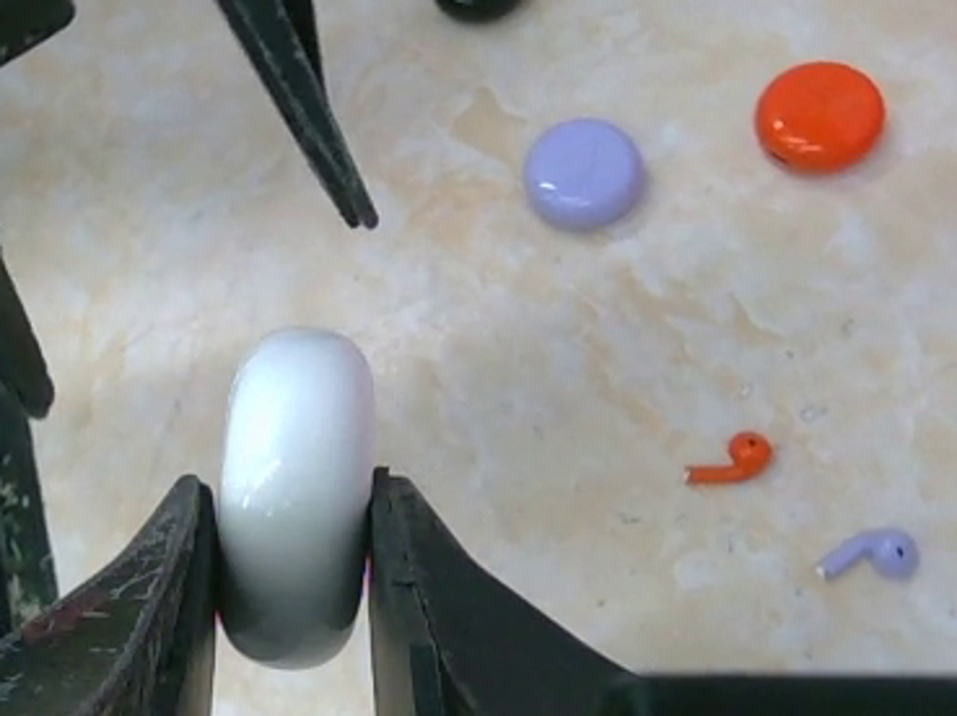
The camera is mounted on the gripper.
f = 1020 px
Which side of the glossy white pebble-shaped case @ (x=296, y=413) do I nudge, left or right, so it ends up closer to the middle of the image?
left
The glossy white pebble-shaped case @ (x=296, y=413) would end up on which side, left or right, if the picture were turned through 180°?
right
